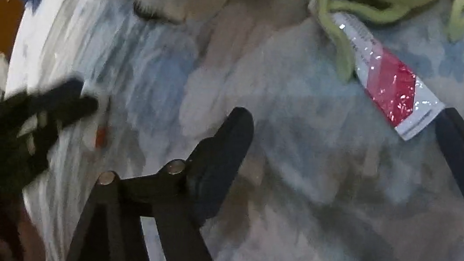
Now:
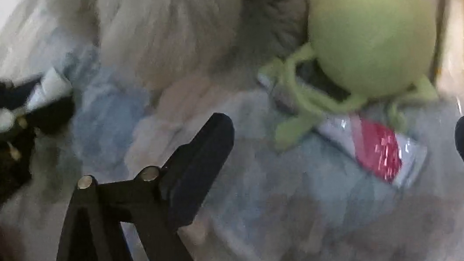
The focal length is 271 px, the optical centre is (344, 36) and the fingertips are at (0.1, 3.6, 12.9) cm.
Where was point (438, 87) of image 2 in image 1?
out of view
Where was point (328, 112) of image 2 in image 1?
[372, 25]
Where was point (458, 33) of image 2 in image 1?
out of view
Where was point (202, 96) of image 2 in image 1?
[249, 34]
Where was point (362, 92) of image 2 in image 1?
[402, 2]
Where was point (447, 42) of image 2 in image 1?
out of view
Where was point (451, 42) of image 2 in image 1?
out of view
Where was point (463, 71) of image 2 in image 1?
out of view
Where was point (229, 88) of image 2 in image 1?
[273, 22]
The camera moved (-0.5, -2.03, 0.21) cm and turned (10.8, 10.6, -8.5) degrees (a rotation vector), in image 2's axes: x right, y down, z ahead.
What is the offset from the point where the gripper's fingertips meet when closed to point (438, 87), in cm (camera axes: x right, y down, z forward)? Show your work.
Same point in image 1: out of view, so can't triangulate
Estimated depth: about 16.8 cm
Right of the camera: about 6.1 cm
Down from the camera: about 3.4 cm
Offset = (right, down, depth) - fingertips = (6.1, 3.4, 16.8) - (0.1, 3.6, 12.9) = (6.0, -0.2, 3.9) cm
Between the fingers? no
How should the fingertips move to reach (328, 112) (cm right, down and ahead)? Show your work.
Same point in image 1: (372, 25)
Lens distortion: small
Corrected for the turn = (372, 25) rotated by (-10.8, -10.6, 8.5) degrees = (319, 77)
Shift in y = 77 - 112 = -35 px
Pixels from centre = 77 - 36 = 41 px
Depth = (focal length * move down - pixels from centre * move ahead) / shift = (271 * (-2.03) - 41 * 0.21) / (-35) = (-550.13 - 8.61) / (-35) = -558.74 / (-35) = 16.0 cm
Right of the camera = (x - centre x) * depth / focal length = (328 - 344) * 16.0 / 271 = -0.9 cm
Down from the camera = (y - centre y) * depth / focal length = (112 - 36) * 16.0 / 271 = 4.5 cm
Offset = (right, down, depth) - fingertips = (-0.9, 4.5, 16.0) - (0.1, 3.6, 12.9) = (-1.0, 0.9, 3.1) cm
Between the fingers? no
